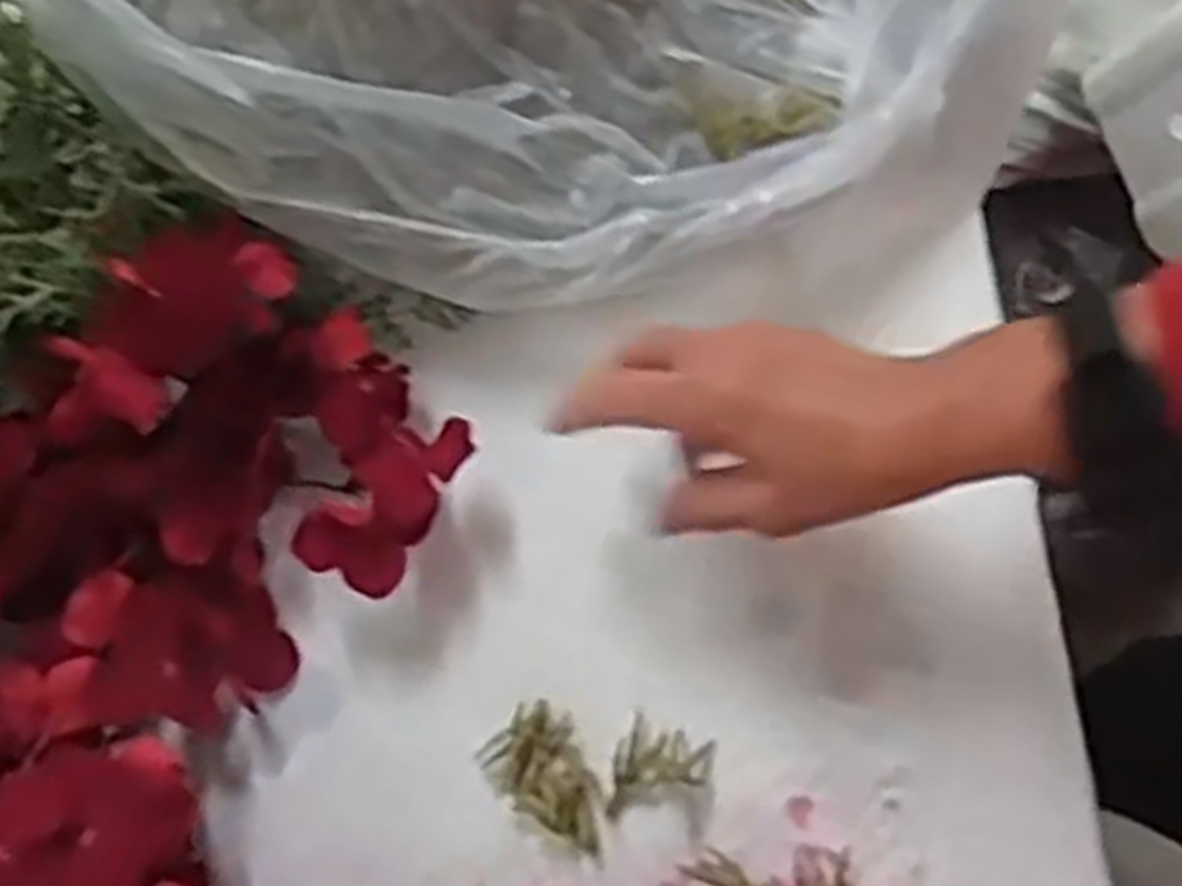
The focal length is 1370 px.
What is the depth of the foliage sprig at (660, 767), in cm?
52.7
